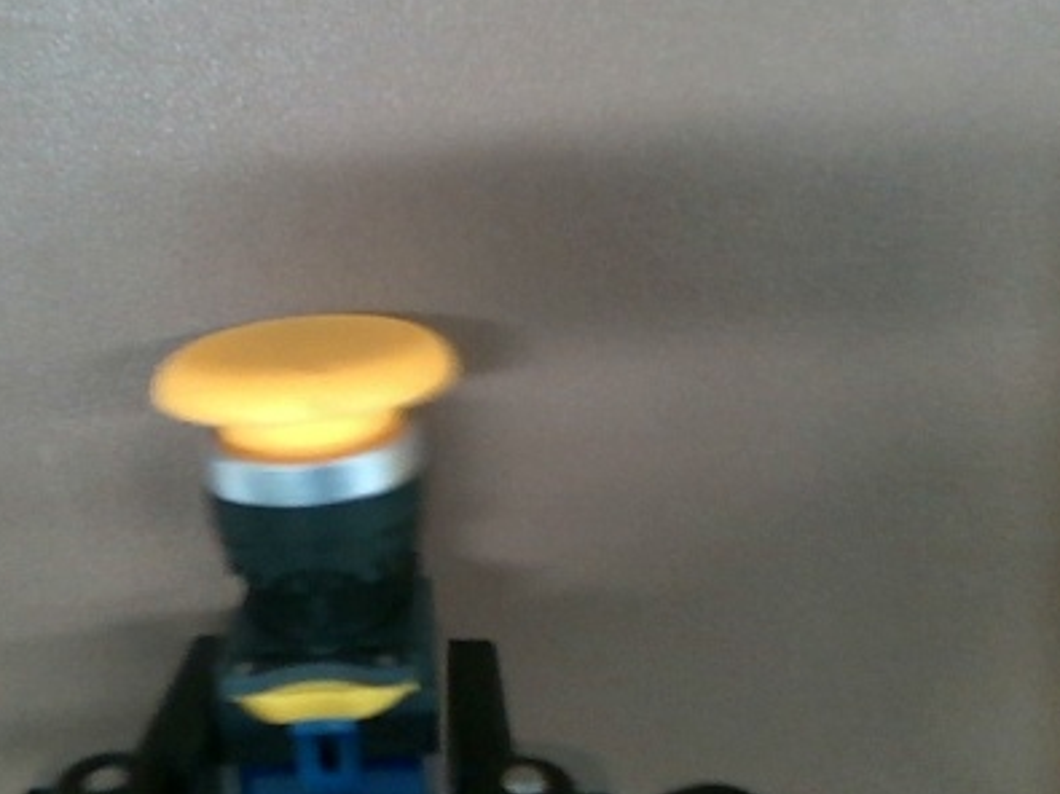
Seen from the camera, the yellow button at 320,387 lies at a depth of 13.1 cm.
